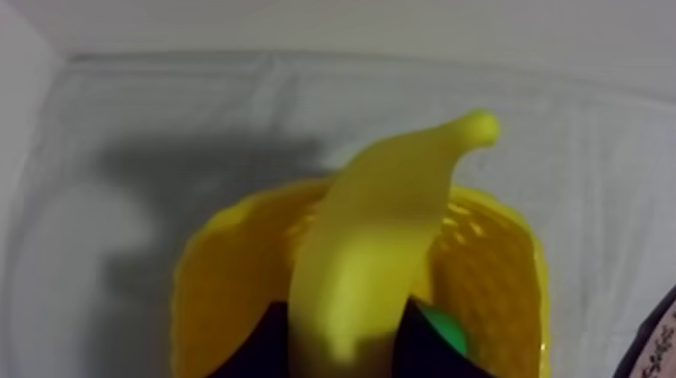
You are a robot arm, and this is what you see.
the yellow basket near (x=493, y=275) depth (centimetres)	24.8
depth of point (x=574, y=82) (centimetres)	36.2
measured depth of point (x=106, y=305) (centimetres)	32.5
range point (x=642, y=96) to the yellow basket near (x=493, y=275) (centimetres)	28.3
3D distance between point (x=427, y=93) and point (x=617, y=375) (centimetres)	29.7
